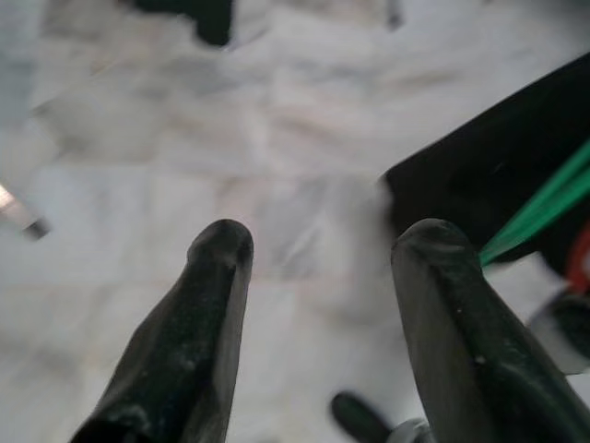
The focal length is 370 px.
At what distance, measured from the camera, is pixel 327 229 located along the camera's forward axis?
0.814 metres

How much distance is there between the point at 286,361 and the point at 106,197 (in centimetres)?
52.3

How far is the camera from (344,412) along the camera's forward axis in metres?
0.647

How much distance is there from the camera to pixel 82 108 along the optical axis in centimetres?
86.9

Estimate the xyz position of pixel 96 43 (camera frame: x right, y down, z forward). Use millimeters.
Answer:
(-515, -463, 935)

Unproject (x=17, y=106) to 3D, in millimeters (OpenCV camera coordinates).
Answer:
(-660, -278, 862)

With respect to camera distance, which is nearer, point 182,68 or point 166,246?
point 166,246

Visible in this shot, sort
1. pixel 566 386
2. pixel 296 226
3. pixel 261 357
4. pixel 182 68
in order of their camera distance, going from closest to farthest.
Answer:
1. pixel 566 386
2. pixel 261 357
3. pixel 296 226
4. pixel 182 68

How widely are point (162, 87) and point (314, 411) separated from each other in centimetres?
79.9

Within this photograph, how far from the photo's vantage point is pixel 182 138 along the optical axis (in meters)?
0.859

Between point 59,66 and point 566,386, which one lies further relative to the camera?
point 59,66

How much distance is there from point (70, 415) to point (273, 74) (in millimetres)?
843

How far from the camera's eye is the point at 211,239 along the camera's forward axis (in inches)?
3.45

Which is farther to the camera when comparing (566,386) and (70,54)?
(70,54)

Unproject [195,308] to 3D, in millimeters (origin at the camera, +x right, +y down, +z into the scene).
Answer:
(-17, 14, 63)

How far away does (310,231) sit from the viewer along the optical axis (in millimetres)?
809

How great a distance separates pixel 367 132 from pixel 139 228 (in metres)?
0.566

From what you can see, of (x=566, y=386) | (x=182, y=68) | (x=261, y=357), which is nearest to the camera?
(x=566, y=386)

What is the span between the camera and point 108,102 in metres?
0.877

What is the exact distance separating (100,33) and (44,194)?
452 mm

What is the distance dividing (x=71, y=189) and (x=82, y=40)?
0.416m

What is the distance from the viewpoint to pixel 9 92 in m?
0.871

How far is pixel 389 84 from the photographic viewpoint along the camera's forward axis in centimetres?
93.8
